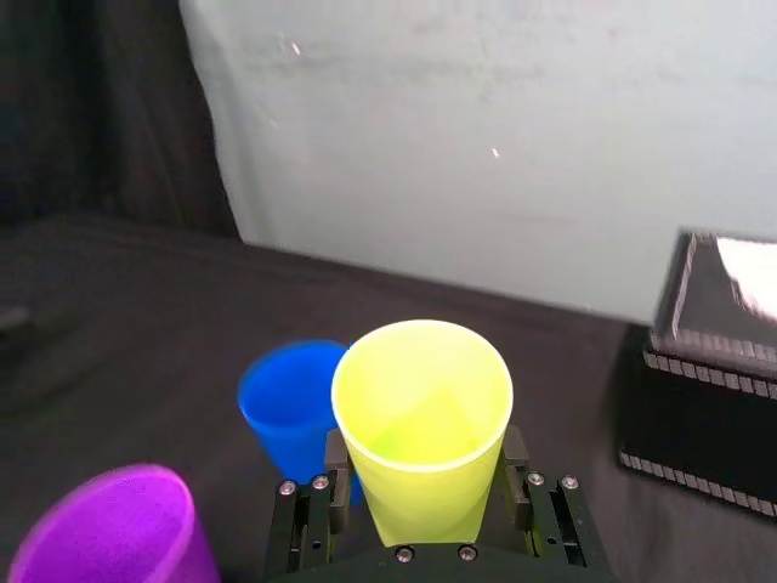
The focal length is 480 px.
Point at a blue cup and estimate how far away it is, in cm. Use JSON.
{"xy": [284, 394], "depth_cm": 26.9}
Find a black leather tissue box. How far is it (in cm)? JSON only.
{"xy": [699, 389], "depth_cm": 22.0}
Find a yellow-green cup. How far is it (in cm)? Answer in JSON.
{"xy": [421, 389], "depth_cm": 18.0}
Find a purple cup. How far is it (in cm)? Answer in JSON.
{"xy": [128, 527], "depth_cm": 21.6}
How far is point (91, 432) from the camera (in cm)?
34.2
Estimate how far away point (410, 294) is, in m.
0.45
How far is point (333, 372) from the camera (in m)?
0.27
